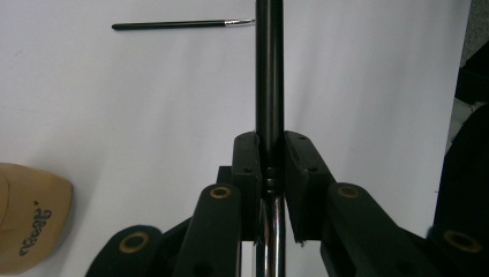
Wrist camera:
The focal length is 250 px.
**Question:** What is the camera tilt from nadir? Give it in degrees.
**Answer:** roughly 13 degrees

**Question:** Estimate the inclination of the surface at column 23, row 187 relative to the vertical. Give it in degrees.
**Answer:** roughly 1 degree

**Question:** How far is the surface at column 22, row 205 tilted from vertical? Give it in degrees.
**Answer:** roughly 3 degrees

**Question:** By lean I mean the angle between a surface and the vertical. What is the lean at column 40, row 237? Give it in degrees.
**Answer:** roughly 2 degrees

